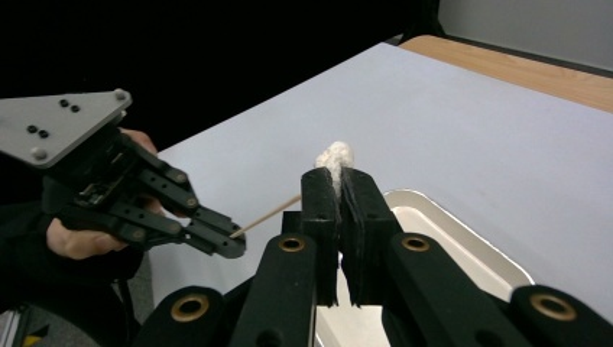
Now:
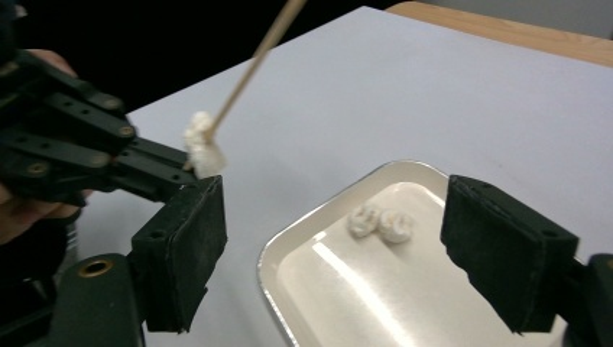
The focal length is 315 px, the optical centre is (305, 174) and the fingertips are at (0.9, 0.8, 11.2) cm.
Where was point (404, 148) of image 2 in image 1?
[405, 177]
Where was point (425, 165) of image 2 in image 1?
[420, 194]
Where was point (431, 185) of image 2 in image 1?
[424, 210]
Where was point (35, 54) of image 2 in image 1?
[131, 136]
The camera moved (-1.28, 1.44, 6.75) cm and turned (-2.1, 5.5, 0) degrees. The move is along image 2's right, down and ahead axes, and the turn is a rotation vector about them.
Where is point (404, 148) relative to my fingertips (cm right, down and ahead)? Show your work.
Match in image 1: (405, 177)
Lens distortion: small
With the camera's turn undone = (405, 177) rotated by (2.1, -5.5, 0) degrees = (373, 166)
Shift in x = 373 − 404 = -31 px
Pixels from centre = 373 − 305 = 68 px
Depth = (focal length × move right − pixels from centre × move ahead) / shift = (315 × (-1.28) − 68 × 6.75) / (-31) = (-403.2 − 459) / (-31) = -862.2 / (-31) = 27.8 cm
Right of the camera = (x − centre x) × depth / focal length = (404 − 305) × 27.8 / 315 = 8.7 cm
Down from the camera = (y − centre y) × depth / focal length = (148 − 174) × 27.8 / 315 = -2.3 cm
Offset = (right, down, depth) − fingertips = (8.7, -2.3, 27.8) − (0.9, 0.8, 11.2) = (7.8, -3.1, 16.6) cm
Between the fingers? no
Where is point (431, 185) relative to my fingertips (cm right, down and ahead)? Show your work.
Match in image 1: (424, 210)
Lens distortion: small
With the camera's turn undone = (424, 210) rotated by (2.1, -5.5, 0) degrees = (390, 197)
Shift in x = 390 − 431 = -41 px
Pixels from centre = 390 − 305 = 85 px
Depth = (focal length × move right − pixels from centre × move ahead) / shift = (315 × (-1.28) − 85 × 6.75) / (-41) = (-403.2 − 573.75) / (-41) = -976.95 / (-41) = 23.8 cm
Right of the camera = (x − centre x) × depth / focal length = (431 − 305) × 23.8 / 315 = 9.5 cm
Down from the camera = (y − centre y) × depth / focal length = (185 − 174) × 23.8 / 315 = 0.8 cm
Offset = (right, down, depth) − fingertips = (9.5, 0.8, 23.8) − (0.9, 0.8, 11.2) = (8.6, 0.0, 12.6) cm
Between the fingers? no
